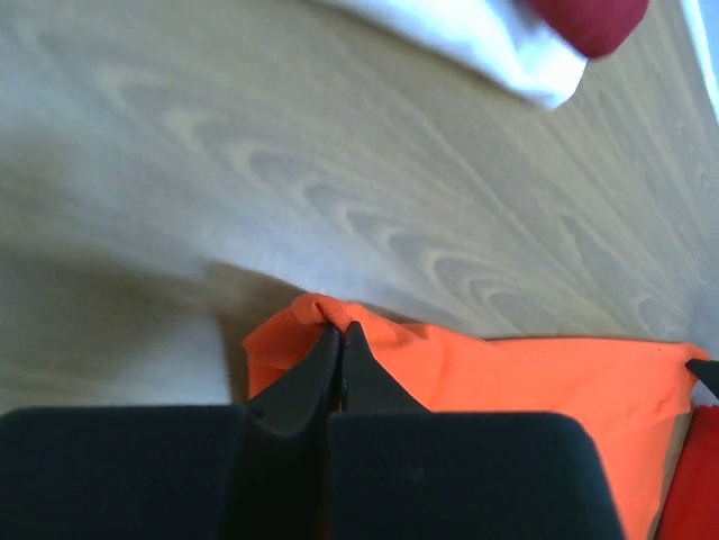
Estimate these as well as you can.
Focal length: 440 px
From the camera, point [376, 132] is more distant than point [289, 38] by 3.2 cm.
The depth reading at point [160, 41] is 13.7 cm.
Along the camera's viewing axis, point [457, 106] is 22.4 cm out.
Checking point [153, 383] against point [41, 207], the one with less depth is point [41, 207].
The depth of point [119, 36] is 13.0 cm.
